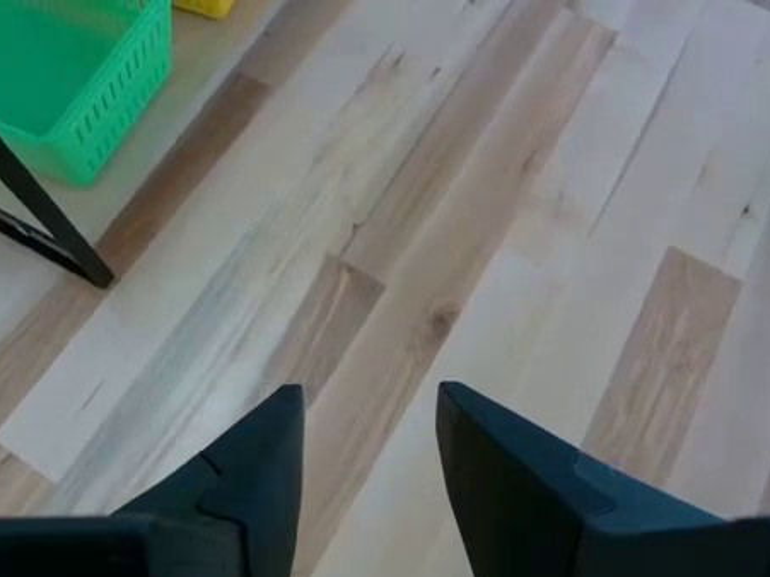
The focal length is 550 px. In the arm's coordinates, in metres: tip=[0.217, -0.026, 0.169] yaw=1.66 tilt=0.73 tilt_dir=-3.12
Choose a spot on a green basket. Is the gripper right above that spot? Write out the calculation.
Green basket: at (57, 62)
Where the gripper would land: (319, 484)
Offset right in the picture ≈ -0.160 m
Offset up in the picture ≈ 0.243 m
Picture right, in the arm's axes = (cos(yaw), sin(yaw)) = (cos(1.66), sin(1.66)) = (-0.089, 0.996)
Picture up, in the arm's axes = (-sin(yaw), cos(yaw)) = (-0.996, -0.089)
Move = offset right · picture right + offset up · picture up = -0.160 · (-0.089, 0.996) + 0.243 · (-0.996, -0.089) = (-0.228, -0.181) m
New position = tip + move = (0.217, -0.026) + (-0.228, -0.181) = (-0.011, -0.207) m
Length of the move = √((-0.228)² + (-0.181)²) = 0.291 m
Lined up (within 0.02 m)? 0.291 ≥ 0.02, so no
